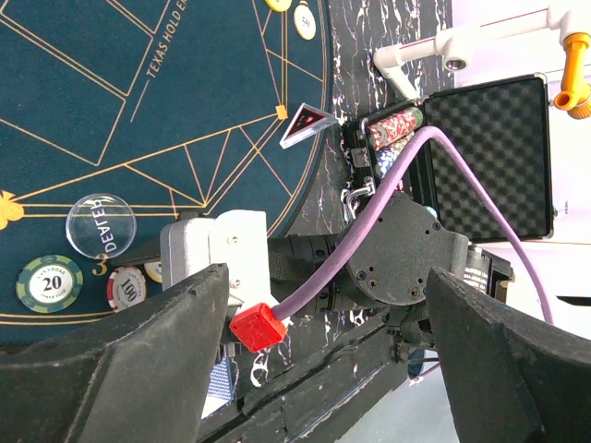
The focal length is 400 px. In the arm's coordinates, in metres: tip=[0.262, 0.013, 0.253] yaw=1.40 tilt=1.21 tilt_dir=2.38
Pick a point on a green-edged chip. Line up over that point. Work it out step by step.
Green-edged chip: at (49, 285)
Spot straight below the gripper: (55, 251)
Error right in the picture ≈ -0.004 m
Error up in the picture ≈ -0.023 m
Picture right, in the arm's axes = (cos(yaw), sin(yaw)) = (cos(1.40), sin(1.40)) = (0.170, 0.985)
Picture up, in the arm's axes = (-sin(yaw), cos(yaw)) = (-0.985, 0.170)
Move = error right × picture right + error up × picture up = -0.004 × (0.170, 0.985) + (-0.023) × (-0.985, 0.170) = (0.022, -0.008) m
Goal = tip + move = (0.262, 0.013) + (0.022, -0.008) = (0.284, 0.005) m
Length of the move = √(0.022² + (-0.008)²) = 0.023 m
Lined up before moving (within 0.02 m)? 0.023 ≥ 0.02, so no
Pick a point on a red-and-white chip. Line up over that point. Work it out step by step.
Red-and-white chip: at (127, 293)
Spot straight below the gripper: (55, 251)
Error right in the picture ≈ 0.050 m
Error up in the picture ≈ -0.035 m
Picture right, in the arm's axes = (cos(yaw), sin(yaw)) = (cos(1.40), sin(1.40)) = (0.170, 0.985)
Picture up, in the arm's axes = (-sin(yaw), cos(yaw)) = (-0.985, 0.170)
Move = error right × picture right + error up × picture up = 0.050 × (0.170, 0.985) + (-0.035) × (-0.985, 0.170) = (0.043, 0.043) m
Goal = tip + move = (0.262, 0.013) + (0.043, 0.043) = (0.305, 0.056) m
Length of the move = √(0.043² + 0.043²) = 0.061 m
Lined up before moving (within 0.02 m)? 0.061 ≥ 0.02, so no
